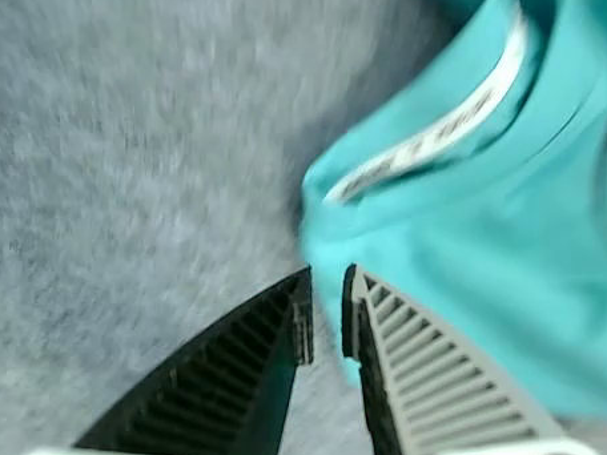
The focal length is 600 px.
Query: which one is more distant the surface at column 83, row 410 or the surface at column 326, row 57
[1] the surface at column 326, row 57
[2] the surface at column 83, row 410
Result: 2
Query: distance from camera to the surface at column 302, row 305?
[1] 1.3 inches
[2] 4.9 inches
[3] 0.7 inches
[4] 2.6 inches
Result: 2
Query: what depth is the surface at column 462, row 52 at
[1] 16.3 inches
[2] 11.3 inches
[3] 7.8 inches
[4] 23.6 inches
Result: 3
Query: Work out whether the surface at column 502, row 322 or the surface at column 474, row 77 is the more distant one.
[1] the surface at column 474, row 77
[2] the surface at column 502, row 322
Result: 2
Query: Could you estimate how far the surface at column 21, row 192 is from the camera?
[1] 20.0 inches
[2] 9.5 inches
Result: 2
